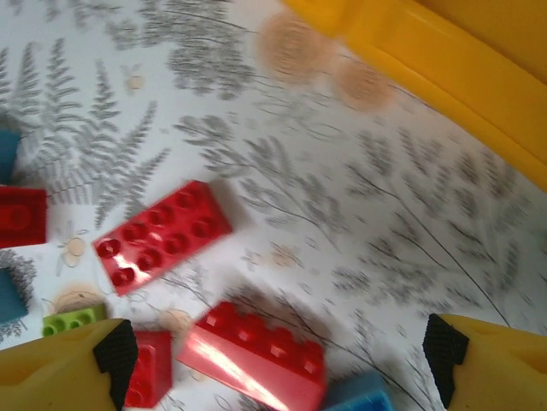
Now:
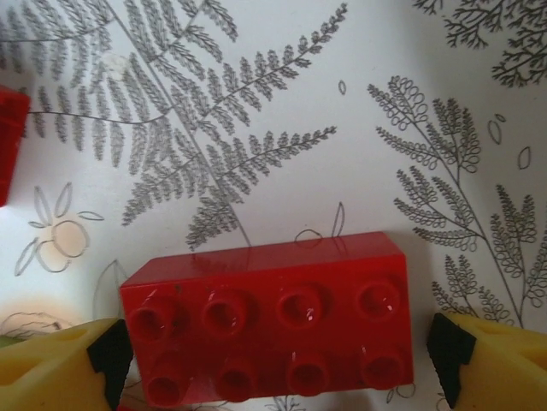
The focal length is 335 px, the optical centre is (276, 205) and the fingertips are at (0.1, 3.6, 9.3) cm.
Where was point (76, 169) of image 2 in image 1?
[71, 213]
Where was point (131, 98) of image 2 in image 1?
[85, 172]
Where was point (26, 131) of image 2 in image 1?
[48, 205]
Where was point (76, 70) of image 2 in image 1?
[61, 171]
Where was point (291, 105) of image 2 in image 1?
[148, 147]
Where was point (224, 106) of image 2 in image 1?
[121, 159]
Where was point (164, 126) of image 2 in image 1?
[101, 178]
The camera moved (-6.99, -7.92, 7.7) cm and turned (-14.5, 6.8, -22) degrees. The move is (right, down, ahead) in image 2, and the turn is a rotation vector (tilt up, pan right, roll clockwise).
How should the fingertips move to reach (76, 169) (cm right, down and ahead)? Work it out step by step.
In image 1: (71, 213)
Lens distortion: small
Corrected for the turn = (71, 213) rotated by (14.5, -6.8, 22) degrees = (29, 27)
Disparity in y = 27 − 169 = -142 px
Pixels from centre = 27 − 205 = -178 px
Depth = (focal length × move down − pixels from centre × move ahead) ÷ disparity = (335 × (-7.92) − (-178) × 7.7) ÷ (-142) = (-2653.2 − (-1370.6)) ÷ (-142) = -1282.6 ÷ (-142) = 9.0 cm
Right of the camera = (x − centre x) × depth ÷ focal length = (76 − 276) × 9.0 ÷ 335 = -5.4 cm
Down from the camera = (y − centre y) × depth ÷ focal length = (169 − 205) × 9.0 ÷ 335 = -1.0 cm
From the fingertips = (right, down, depth) − fingertips = (-5.4, -1.0, 9.0) − (0.1, 3.6, 9.3) = (-5.5, -4.6, -0.3) cm
Between the fingers? no
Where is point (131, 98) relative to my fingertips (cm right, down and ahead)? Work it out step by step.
In image 1: (85, 172)
Lens distortion: small
Corrected for the turn = (85, 172) rotated by (14.5, -6.8, 22) degrees = (57, -15)
Disparity in y = -15 − 98 = -113 px
Pixels from centre = -15 − 205 = -220 px
Depth = (focal length × move down − pixels from centre × move ahead) ÷ disparity = (335 × (-7.92) − (-220) × 7.7) ÷ (-113) = (-2653.2 − (-1694)) ÷ (-113) = -959.2 ÷ (-113) = 8.5 cm
Right of the camera = (x − centre x) × depth ÷ focal length = (131 − 276) × 8.5 ÷ 335 = -3.7 cm
Down from the camera = (y − centre y) × depth ÷ focal length = (98 − 205) × 8.5 ÷ 335 = -2.7 cm
From the fingertips = (right, down, depth) − fingertips = (-3.7, -2.7, 8.5) − (0.1, 3.6, 9.3) = (-3.8, -6.3, -0.8) cm
Between the fingers? no
